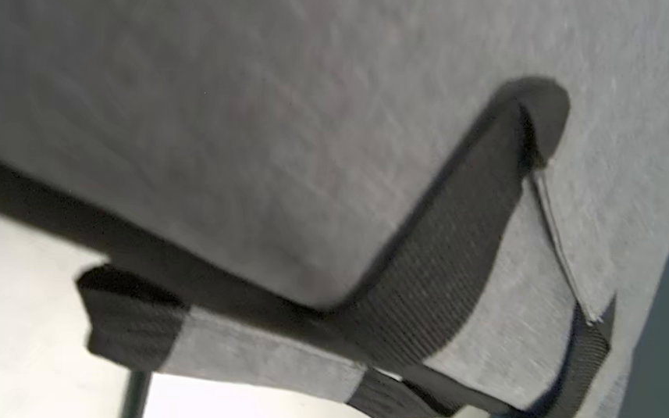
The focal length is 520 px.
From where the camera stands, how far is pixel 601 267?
172mm

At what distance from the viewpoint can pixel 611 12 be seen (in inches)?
5.69

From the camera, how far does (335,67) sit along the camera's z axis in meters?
0.087

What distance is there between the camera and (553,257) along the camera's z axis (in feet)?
0.486

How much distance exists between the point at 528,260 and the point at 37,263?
146 millimetres

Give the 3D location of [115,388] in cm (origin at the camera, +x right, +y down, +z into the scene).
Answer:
(-8.1, 6.1, 18.1)

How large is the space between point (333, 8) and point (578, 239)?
4.16 inches

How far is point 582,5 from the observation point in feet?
0.439

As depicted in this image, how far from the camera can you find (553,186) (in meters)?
0.139

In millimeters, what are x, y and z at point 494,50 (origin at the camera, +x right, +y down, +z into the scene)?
(32, -30, 112)

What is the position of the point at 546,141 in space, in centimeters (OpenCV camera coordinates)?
(4.9, -1.4, 13.0)

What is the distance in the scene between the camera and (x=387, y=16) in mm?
92

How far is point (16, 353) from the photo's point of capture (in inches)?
6.27

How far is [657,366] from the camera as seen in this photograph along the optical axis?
0.452 meters
